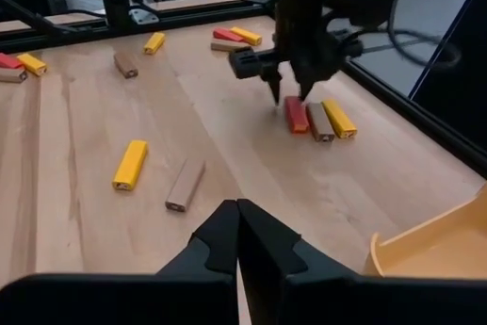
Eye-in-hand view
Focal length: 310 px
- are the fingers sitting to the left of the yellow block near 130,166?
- no
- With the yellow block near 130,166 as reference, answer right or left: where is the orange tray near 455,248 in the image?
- right
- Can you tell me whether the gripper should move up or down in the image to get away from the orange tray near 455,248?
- up
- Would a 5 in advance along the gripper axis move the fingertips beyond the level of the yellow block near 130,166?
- no
